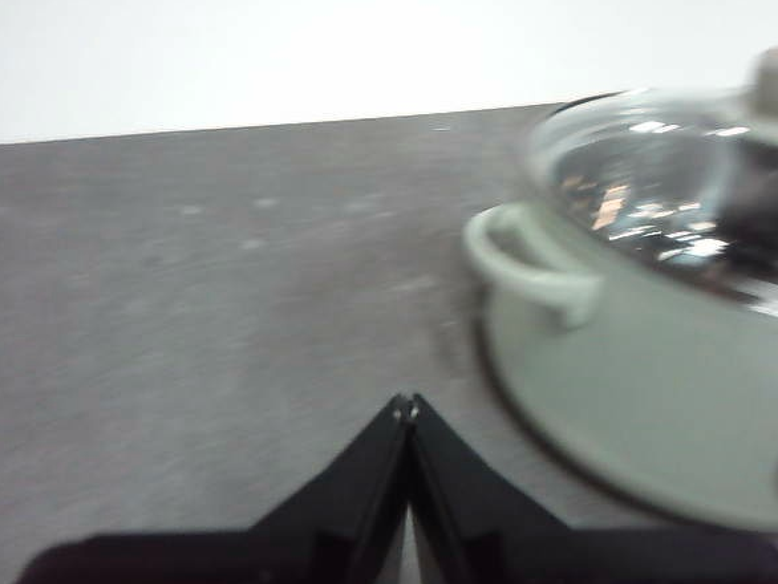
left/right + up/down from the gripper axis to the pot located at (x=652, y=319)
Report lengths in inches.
right 3.8, then down 0.9
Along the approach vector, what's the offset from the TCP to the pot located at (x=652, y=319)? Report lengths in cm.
10.6
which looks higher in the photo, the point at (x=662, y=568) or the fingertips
the fingertips
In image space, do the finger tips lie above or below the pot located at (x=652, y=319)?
below
